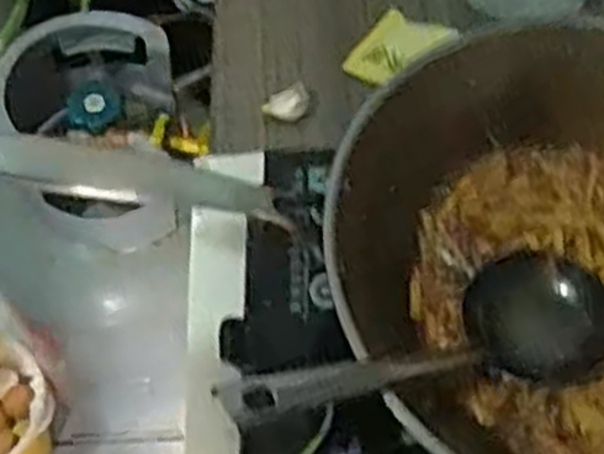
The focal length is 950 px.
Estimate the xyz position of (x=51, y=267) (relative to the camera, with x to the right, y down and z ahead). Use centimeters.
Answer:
(-26.0, 4.0, 100.7)

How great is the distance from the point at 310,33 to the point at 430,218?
0.377 meters

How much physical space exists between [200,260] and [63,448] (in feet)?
2.577

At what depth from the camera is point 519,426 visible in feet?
1.837

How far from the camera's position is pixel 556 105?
0.639m

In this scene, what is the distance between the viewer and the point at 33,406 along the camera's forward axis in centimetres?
131.3

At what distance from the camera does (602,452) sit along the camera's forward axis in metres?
0.557

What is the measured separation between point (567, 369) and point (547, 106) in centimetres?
18.0

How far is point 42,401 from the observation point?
1316 millimetres

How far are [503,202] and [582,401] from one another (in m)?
0.138

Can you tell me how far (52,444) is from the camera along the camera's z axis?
4.778 feet

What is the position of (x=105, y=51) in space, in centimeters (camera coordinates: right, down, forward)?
(-20.5, -18.4, 99.1)

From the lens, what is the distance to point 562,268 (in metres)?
0.590

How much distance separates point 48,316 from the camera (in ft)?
3.389

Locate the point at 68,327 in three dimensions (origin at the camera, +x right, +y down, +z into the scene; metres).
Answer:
(-0.250, 0.106, 1.045)

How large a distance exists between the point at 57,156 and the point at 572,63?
340 millimetres

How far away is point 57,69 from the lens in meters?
1.008
